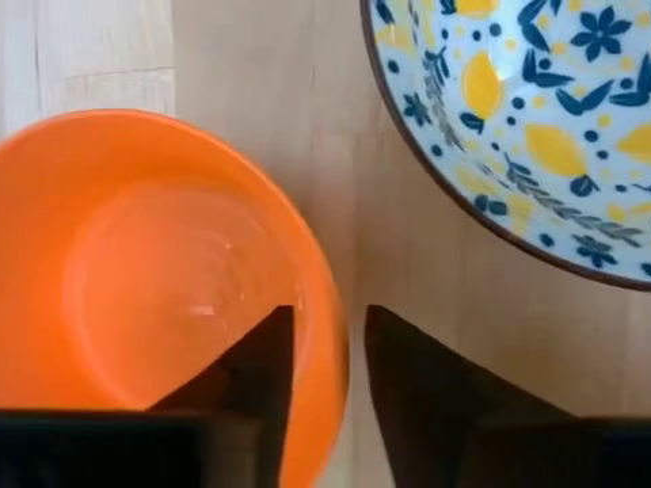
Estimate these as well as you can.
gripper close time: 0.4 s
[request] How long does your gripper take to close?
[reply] 0.4 s
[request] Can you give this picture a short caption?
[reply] Two bowls on a wooden surface
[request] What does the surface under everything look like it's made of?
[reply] It looks like it's made of light-coloured wood.
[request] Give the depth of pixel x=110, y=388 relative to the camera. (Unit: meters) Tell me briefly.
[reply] It's about 0.143 m away.
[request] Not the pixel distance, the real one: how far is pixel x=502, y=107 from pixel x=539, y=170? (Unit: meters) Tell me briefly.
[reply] 0.020 m or so.
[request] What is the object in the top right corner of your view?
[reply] It's a bowl with a pattern of yellow lemons and blue flowers and leaves.
